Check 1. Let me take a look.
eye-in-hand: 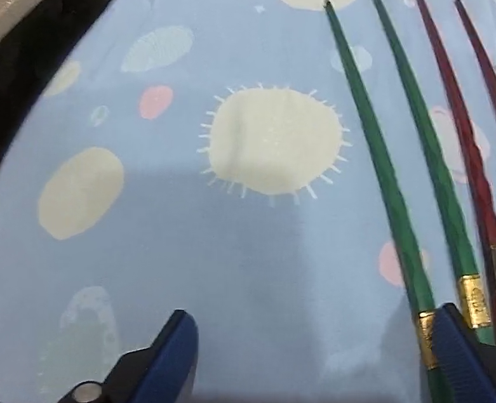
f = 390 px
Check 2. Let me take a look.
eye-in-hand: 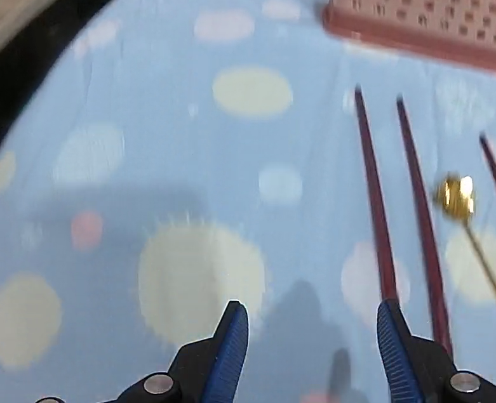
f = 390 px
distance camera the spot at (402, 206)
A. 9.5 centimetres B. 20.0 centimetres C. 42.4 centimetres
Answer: B. 20.0 centimetres
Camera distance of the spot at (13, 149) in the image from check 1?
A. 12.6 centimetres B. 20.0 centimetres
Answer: B. 20.0 centimetres
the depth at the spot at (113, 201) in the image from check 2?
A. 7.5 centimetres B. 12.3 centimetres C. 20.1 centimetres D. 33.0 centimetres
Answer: C. 20.1 centimetres
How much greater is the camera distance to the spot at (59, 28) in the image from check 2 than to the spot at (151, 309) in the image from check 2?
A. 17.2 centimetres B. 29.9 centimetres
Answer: A. 17.2 centimetres
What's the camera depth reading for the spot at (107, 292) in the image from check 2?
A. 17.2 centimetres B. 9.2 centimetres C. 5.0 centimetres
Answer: A. 17.2 centimetres
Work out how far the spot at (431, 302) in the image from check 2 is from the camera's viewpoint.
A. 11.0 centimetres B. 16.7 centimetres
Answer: B. 16.7 centimetres
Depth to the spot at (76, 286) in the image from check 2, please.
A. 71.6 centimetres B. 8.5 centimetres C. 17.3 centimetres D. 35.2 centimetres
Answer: C. 17.3 centimetres
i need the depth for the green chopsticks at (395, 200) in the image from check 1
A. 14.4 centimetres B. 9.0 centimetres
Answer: A. 14.4 centimetres
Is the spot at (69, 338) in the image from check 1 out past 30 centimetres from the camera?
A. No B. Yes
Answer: A. No
